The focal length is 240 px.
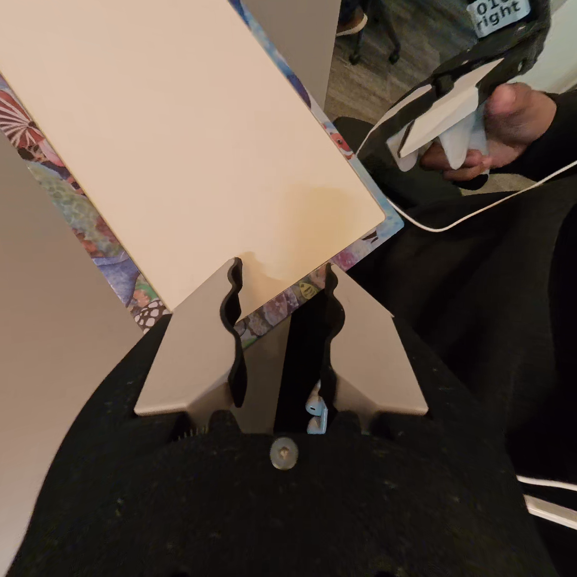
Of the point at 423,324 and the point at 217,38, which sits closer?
the point at 423,324

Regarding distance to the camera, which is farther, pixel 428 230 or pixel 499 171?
pixel 499 171

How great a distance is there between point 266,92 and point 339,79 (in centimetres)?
165.0

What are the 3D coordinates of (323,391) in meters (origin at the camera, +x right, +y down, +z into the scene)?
(0.012, 0.034, 0.080)

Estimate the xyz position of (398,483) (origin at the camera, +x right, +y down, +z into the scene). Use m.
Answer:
(0.021, 0.037, 0.046)

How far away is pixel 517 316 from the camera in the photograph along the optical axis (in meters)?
0.138

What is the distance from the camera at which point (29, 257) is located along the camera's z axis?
117 millimetres

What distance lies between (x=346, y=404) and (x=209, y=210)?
13.6cm

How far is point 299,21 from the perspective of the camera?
249 millimetres

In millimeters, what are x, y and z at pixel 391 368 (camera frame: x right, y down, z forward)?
(31, 24, 73)

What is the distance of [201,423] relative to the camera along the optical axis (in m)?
0.065

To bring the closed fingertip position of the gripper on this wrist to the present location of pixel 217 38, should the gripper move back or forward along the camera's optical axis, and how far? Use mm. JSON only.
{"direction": "forward", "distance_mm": 44}

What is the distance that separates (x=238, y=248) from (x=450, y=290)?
0.147m

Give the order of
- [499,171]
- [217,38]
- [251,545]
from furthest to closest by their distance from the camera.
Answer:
[499,171]
[217,38]
[251,545]

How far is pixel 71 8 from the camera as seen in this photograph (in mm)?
159

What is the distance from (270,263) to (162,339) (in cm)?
8.9

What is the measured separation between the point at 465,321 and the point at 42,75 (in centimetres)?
29.4

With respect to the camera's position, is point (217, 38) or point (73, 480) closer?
point (73, 480)

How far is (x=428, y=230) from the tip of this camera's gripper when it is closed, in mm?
132

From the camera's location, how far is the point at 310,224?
178mm

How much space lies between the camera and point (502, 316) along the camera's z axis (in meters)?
0.141

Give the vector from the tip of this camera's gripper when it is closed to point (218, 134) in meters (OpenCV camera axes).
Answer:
(-0.050, -0.095, 0.020)

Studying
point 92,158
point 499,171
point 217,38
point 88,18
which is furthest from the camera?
point 499,171

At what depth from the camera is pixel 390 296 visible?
18.0 centimetres

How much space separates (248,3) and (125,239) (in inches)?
10.51

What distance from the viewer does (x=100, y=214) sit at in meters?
0.132

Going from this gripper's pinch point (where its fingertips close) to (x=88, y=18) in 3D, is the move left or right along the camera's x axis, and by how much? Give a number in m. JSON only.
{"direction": "left", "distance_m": 0.133}
